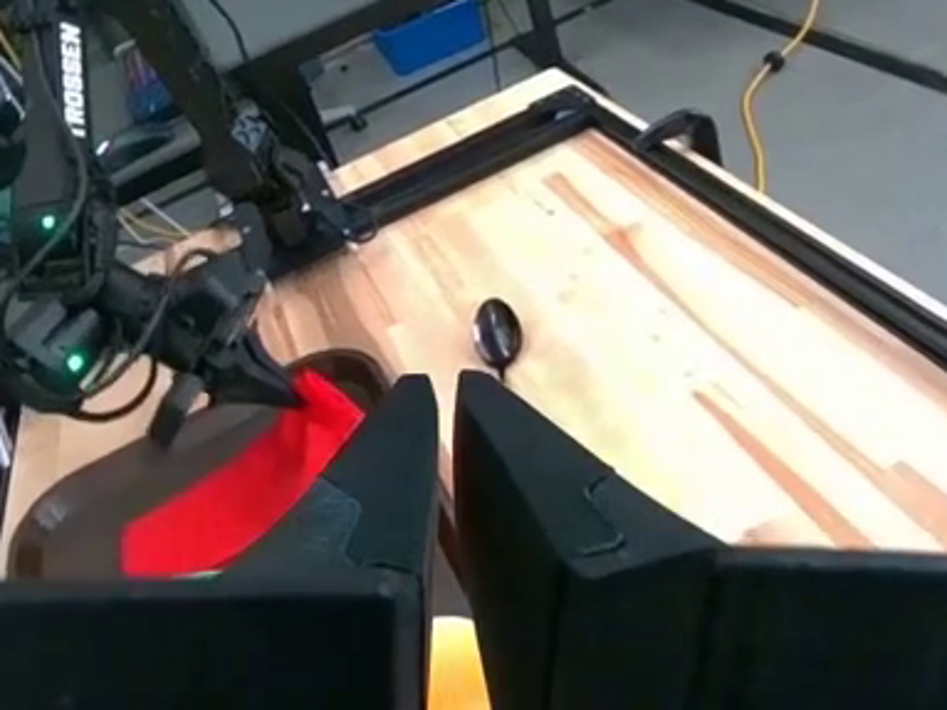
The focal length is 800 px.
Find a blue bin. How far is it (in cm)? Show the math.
Position in the image: (414, 43)
Edge pixels: (384, 58), (480, 12)
Apparent size = sqrt((480 - 384)**2 + (58 - 12)**2) = 106 px
Actual size ~ 44.0 cm
Depth = focal length * actual size / apparent size = 800 * 44.0 / 106 = 332.1 cm
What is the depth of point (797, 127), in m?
2.253
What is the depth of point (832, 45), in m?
2.499
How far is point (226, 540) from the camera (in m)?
0.623
